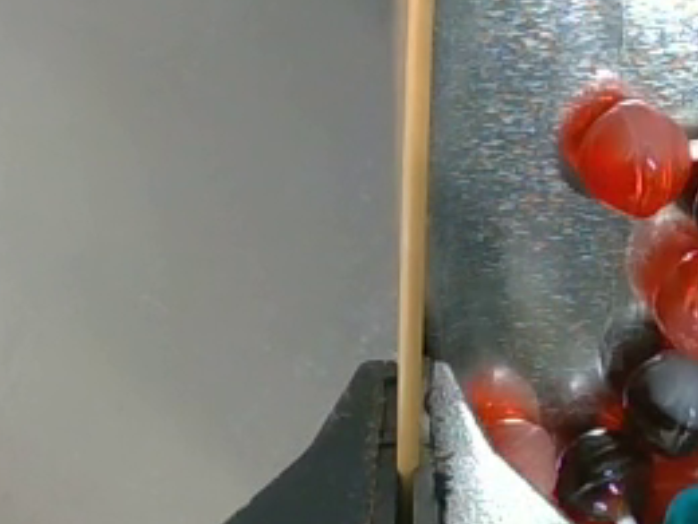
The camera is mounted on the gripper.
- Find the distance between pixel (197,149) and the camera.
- 0.213 m
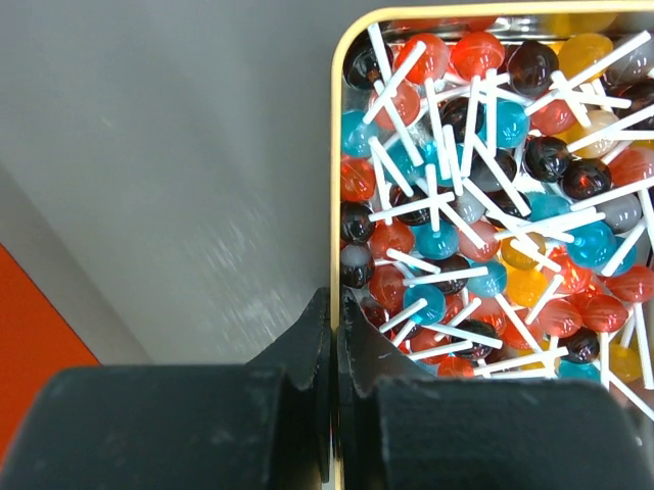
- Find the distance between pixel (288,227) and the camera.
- 0.146 m
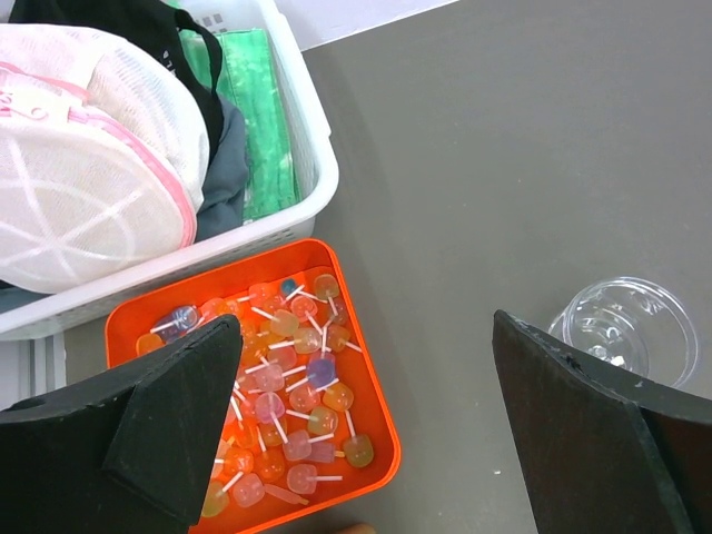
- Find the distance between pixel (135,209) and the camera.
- 0.272 m
